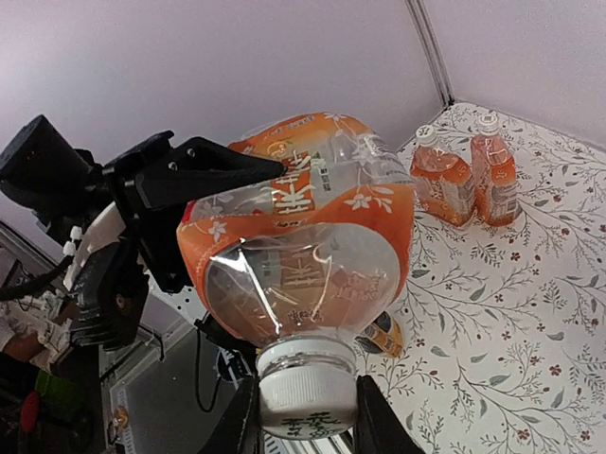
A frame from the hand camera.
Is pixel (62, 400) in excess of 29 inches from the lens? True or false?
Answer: true
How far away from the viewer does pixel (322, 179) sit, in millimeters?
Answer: Estimated at 154 millimeters.
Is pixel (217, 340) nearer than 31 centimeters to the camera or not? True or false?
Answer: false
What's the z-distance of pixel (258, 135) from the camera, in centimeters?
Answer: Around 21.5 centimeters.
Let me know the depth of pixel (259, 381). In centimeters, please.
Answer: 9.1 centimeters or so.
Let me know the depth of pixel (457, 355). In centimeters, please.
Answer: Roughly 40.7 centimeters from the viewpoint.
